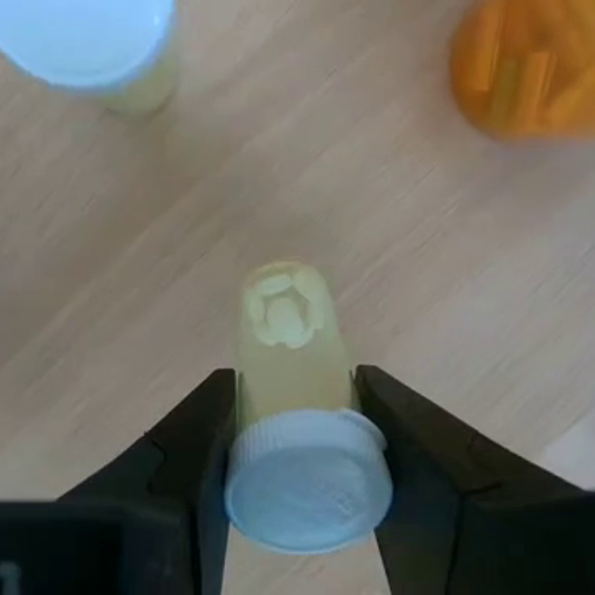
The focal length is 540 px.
Edge to edge, the white cap at (308, 481) spans 0.024 metres.
